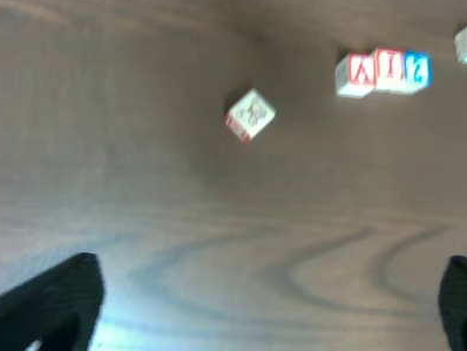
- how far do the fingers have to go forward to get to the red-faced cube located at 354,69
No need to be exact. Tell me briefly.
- 28 cm more.
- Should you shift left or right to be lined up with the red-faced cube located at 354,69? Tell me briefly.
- I'm going with right.
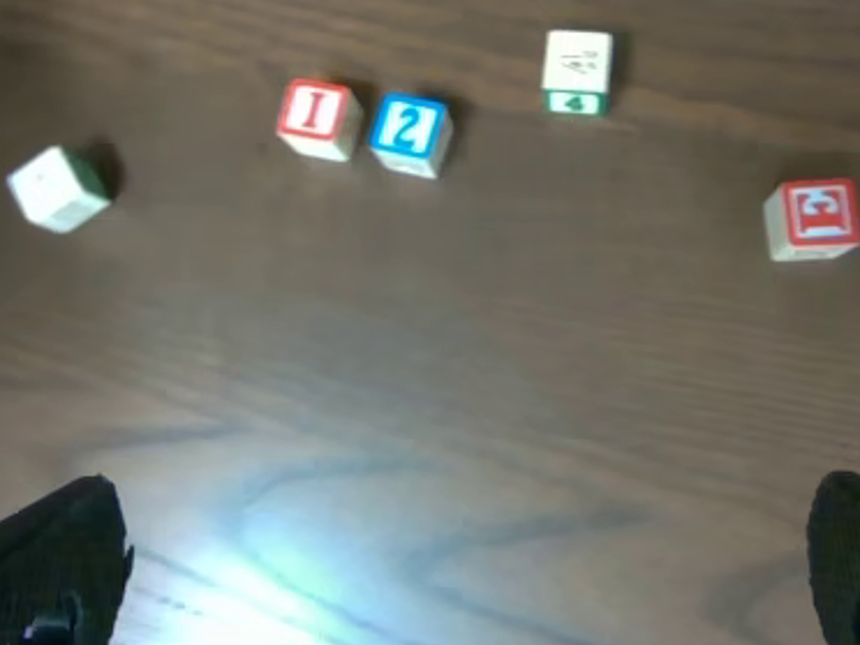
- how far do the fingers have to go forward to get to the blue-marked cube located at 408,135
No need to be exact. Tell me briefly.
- 28 cm more.
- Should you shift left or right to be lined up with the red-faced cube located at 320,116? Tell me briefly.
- I'm going with left.
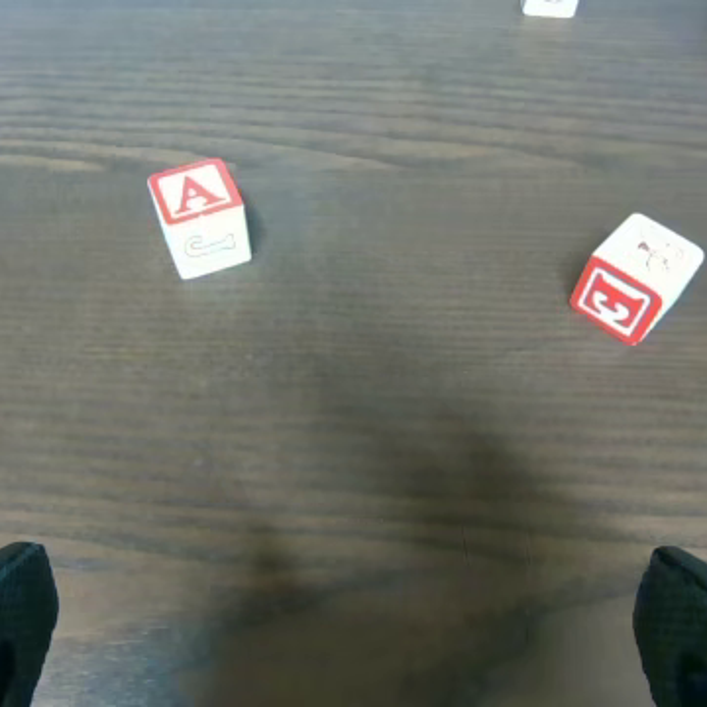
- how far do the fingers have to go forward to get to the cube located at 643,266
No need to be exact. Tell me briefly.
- 14 cm more.
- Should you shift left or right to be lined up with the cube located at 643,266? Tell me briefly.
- I'm going with right.
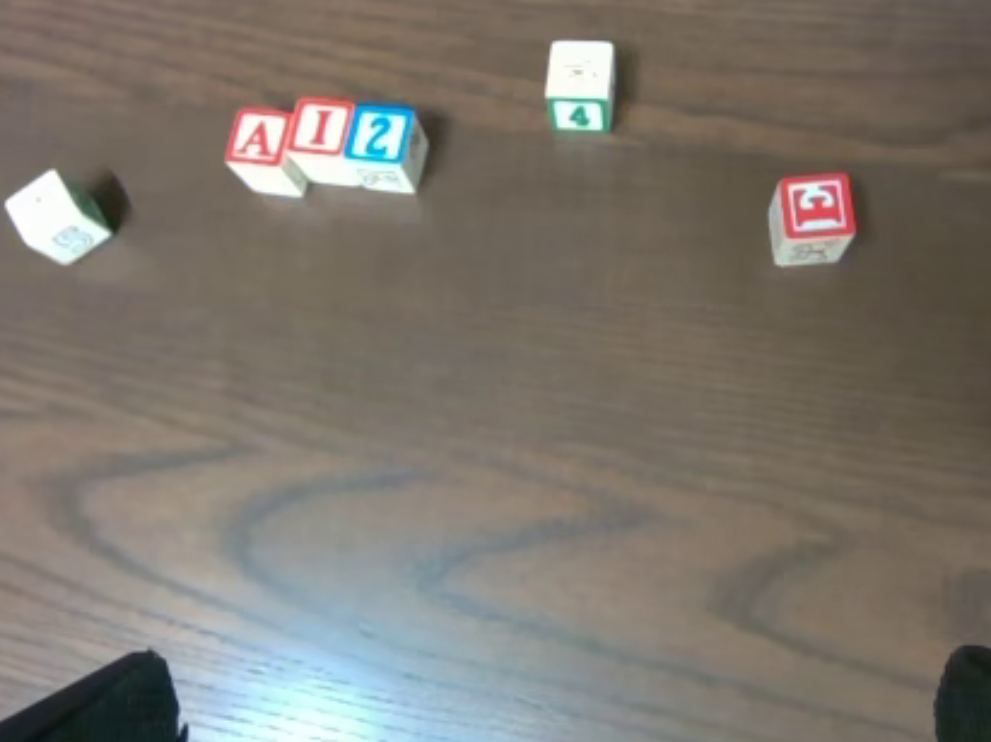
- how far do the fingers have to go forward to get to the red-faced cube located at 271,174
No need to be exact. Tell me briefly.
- 33 cm more.
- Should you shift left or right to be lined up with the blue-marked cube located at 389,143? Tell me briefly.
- I'm going with left.
